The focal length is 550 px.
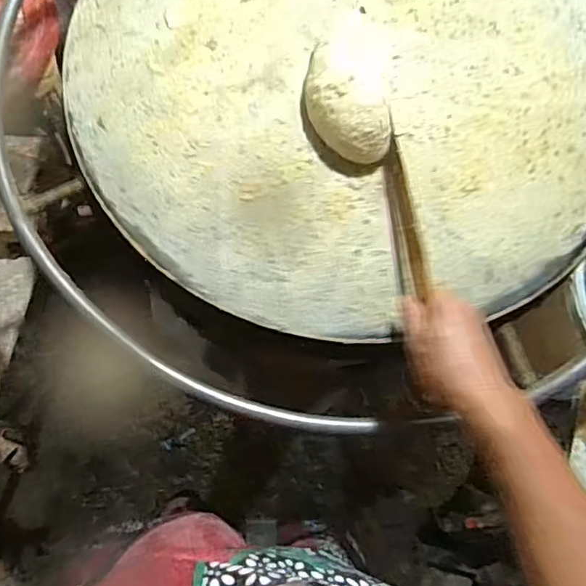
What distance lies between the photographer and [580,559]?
0.388 meters

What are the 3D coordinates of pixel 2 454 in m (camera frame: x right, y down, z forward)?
(-0.478, 0.265, 0.844)

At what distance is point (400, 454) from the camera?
1286mm

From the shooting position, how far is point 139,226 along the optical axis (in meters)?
0.554

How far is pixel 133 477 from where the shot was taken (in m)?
1.290

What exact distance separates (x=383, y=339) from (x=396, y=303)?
38 mm

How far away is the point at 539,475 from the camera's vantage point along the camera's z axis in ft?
1.356

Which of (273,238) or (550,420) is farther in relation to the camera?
(550,420)

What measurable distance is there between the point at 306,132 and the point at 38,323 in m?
0.963

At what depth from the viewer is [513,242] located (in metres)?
0.601

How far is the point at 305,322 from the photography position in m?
0.550

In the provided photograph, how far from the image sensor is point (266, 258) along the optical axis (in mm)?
564

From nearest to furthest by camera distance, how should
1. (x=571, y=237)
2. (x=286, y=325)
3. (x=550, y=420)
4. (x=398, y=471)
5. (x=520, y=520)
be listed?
(x=520, y=520) < (x=286, y=325) < (x=571, y=237) < (x=550, y=420) < (x=398, y=471)

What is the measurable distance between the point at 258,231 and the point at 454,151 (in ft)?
0.756

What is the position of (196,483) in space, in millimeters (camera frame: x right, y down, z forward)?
(-242, 458, 1308)

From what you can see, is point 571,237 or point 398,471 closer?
point 571,237

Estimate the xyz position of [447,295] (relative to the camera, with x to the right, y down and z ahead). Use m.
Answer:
(0.131, 0.002, 0.510)

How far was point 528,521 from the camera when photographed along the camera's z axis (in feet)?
1.340

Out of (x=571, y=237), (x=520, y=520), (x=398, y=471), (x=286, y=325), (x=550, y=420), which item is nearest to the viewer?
(x=520, y=520)

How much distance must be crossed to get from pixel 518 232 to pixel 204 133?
344 mm

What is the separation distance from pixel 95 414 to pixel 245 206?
0.922 metres

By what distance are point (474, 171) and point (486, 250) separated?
0.291ft

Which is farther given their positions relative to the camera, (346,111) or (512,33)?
(512,33)
